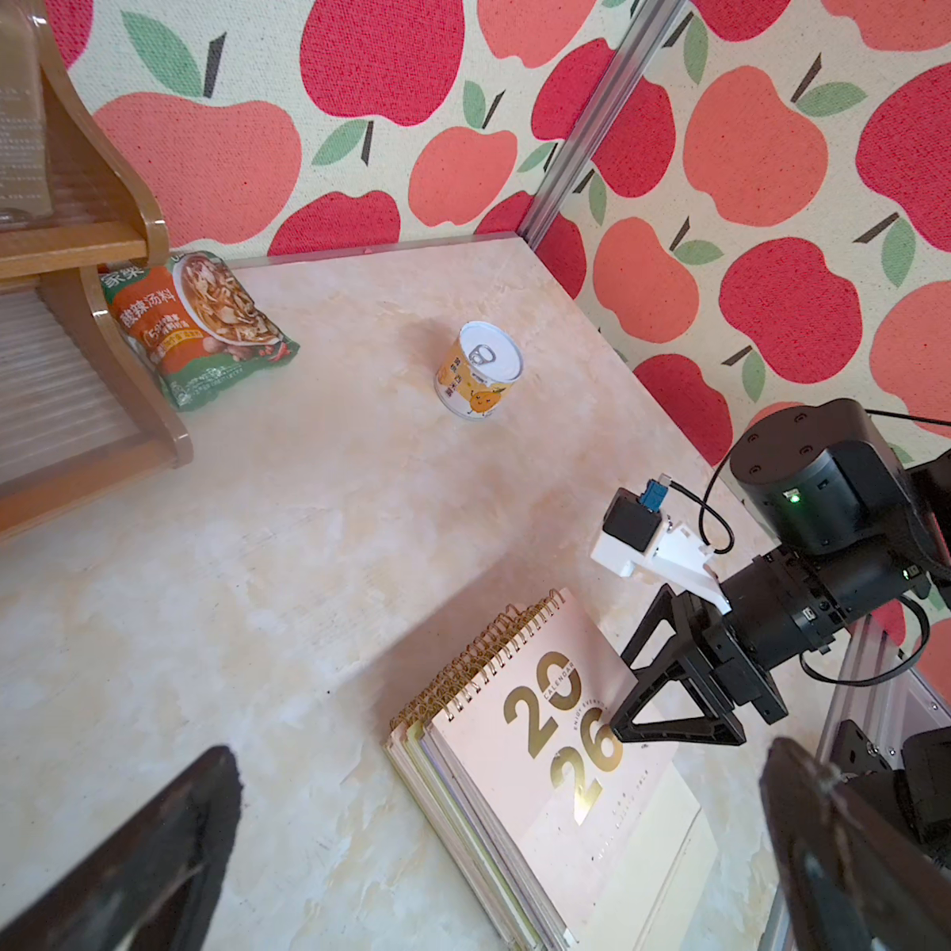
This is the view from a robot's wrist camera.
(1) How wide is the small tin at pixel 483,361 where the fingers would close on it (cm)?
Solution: 6.8cm
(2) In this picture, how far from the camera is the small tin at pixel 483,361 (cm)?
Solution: 52.3cm
